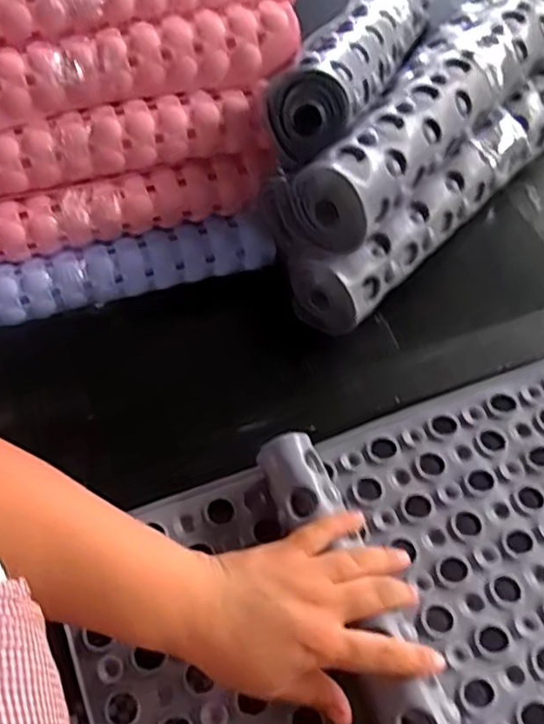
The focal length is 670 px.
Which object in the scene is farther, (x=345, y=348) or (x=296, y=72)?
(x=345, y=348)

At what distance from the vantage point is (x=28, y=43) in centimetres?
52.9

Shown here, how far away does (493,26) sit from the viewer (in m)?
0.64

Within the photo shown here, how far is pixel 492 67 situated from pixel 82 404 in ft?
1.50

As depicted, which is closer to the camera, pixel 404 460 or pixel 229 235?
pixel 404 460

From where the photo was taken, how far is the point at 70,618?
0.37 meters

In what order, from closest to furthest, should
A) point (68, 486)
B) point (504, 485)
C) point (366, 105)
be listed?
point (68, 486), point (504, 485), point (366, 105)

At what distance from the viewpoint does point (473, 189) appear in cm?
63.9

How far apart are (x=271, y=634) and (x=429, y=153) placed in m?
0.38

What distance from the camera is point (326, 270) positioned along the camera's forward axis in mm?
577

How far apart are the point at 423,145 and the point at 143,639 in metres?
0.42

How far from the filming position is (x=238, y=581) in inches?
15.62

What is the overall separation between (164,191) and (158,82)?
0.09m

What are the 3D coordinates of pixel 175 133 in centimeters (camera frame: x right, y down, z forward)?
(-8.3, -18.7, 56.5)

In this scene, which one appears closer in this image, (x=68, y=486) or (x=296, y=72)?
(x=68, y=486)

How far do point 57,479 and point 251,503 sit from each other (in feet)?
0.59

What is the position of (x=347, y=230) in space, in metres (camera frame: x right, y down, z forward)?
(0.055, -0.097, 0.527)

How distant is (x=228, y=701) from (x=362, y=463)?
20.4 centimetres

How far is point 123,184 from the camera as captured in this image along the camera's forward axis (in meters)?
0.57

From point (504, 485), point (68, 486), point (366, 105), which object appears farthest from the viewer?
point (366, 105)

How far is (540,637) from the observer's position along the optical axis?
9.69 inches

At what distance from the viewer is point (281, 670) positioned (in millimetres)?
386

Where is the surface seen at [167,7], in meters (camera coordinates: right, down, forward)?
(-0.088, -0.285, 0.563)
